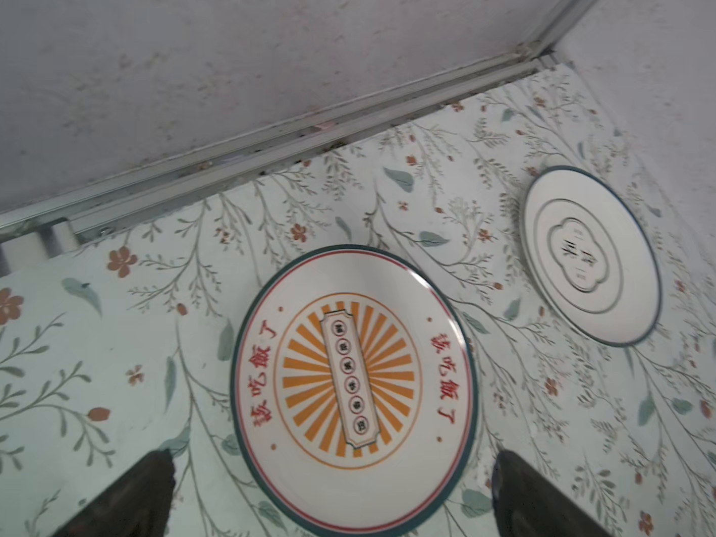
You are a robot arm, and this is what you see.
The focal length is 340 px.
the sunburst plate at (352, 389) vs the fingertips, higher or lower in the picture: higher
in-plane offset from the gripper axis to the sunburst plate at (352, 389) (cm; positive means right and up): 1.1, -8.5
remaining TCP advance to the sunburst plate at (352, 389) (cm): 11.5
